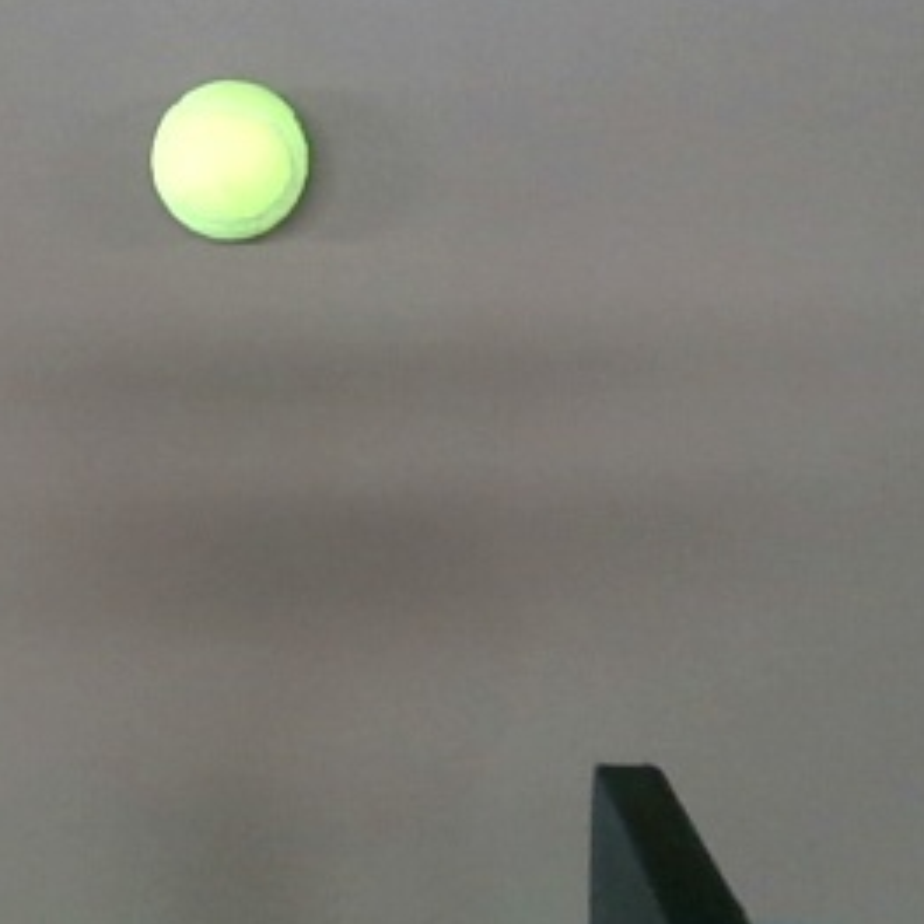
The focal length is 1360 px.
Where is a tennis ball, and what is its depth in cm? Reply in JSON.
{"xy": [225, 145], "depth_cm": 55.1}
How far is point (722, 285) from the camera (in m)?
0.593
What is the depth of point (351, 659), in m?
0.642
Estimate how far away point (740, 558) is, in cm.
61.6
